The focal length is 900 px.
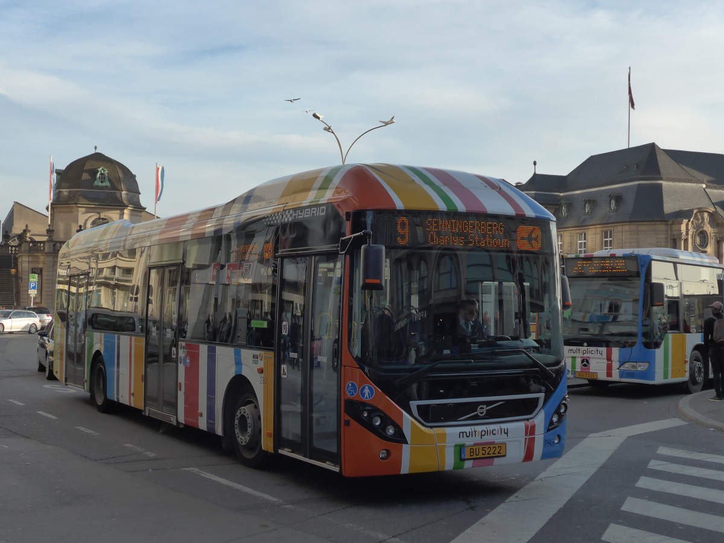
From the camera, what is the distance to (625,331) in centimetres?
1689

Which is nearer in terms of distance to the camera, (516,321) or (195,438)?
(516,321)

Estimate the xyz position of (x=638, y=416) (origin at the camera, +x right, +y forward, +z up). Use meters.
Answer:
(4.41, 14.38, -2.32)

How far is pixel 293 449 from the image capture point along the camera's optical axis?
8.39 m

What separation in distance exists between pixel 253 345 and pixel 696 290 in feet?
40.0

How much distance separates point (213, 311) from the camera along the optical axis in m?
10.3

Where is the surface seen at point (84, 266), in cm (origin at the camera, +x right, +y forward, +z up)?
(-477, 1545, 9)

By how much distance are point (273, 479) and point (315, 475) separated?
1.74 ft

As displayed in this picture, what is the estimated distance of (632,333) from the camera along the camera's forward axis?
16.8 metres

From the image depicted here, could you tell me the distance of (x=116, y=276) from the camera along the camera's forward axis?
13719 mm

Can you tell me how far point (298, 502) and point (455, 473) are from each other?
217 cm

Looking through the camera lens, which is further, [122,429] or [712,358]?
[712,358]

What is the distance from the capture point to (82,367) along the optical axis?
602 inches

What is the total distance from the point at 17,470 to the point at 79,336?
6529 millimetres

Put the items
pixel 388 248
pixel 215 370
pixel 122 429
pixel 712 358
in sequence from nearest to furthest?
pixel 388 248 < pixel 215 370 < pixel 122 429 < pixel 712 358

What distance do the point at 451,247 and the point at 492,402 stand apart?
54.8 inches

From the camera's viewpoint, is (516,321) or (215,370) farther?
(215,370)

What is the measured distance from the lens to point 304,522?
7023 millimetres

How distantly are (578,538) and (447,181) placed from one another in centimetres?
346

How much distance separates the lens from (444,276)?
7738mm

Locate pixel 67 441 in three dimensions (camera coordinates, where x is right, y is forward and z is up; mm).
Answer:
(-3717, 11375, -2147)

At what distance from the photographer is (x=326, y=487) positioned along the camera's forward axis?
28.1ft

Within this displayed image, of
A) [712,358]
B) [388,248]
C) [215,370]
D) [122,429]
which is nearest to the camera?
[388,248]
